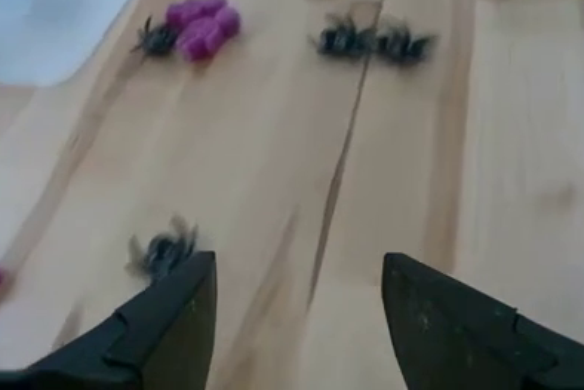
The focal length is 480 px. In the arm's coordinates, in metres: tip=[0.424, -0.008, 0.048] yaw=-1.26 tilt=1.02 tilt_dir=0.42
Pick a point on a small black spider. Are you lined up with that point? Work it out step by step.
Small black spider: pixel (156, 37)
Where the gripper would land, going straight down: (321, 352)
Error right in the image: about -0.075 m
Error up in the image: about 0.172 m
Image right, in the arm's axes = (cos(yaw), sin(yaw)) = (cos(-1.26), sin(-1.26)) = (0.306, -0.952)
Image up, in the arm's axes = (-sin(yaw), cos(yaw)) = (0.952, 0.306)
Move = error right * image right + error up * image up = -0.075 * (0.306, -0.952) + 0.172 * (0.952, 0.306) = (0.141, 0.124) m
New position = tip + move = (0.424, -0.008) + (0.141, 0.124) = (0.565, 0.116) m
Distance to move = sqrt(0.141^2 + 0.124^2) = 0.188 m
Lined up (within 0.02 m)? 0.188 >= 0.02, so no
